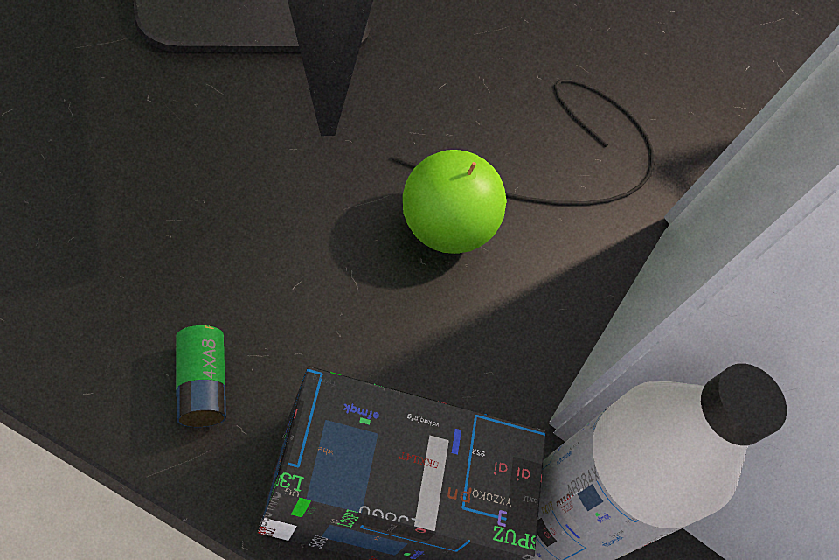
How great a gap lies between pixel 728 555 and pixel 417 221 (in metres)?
0.275

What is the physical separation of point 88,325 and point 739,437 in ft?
1.134

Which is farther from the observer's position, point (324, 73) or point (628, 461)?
point (324, 73)

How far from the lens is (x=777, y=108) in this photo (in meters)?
0.519

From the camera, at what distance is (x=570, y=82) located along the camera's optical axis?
26.73 inches

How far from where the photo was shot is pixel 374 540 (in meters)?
0.417

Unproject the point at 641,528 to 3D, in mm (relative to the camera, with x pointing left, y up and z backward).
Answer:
(-101, -113, -384)

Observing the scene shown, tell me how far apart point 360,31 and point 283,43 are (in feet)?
0.744

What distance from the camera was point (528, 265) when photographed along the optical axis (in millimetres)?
578

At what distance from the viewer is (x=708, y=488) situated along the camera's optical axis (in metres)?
0.355

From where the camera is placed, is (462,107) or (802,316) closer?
(802,316)

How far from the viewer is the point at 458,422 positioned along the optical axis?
42.1cm

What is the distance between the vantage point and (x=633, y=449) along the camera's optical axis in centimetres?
36.4

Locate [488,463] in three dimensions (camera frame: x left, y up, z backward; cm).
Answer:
(-3.4, -9.0, -41.5)

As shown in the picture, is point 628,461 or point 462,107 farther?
point 462,107

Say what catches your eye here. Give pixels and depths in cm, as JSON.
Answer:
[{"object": "box", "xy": [402, 476], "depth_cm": 40.0}, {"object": "battery", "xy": [200, 376], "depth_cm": 45.0}]

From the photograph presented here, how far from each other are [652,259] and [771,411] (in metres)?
0.262

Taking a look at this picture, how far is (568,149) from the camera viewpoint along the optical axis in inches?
25.31
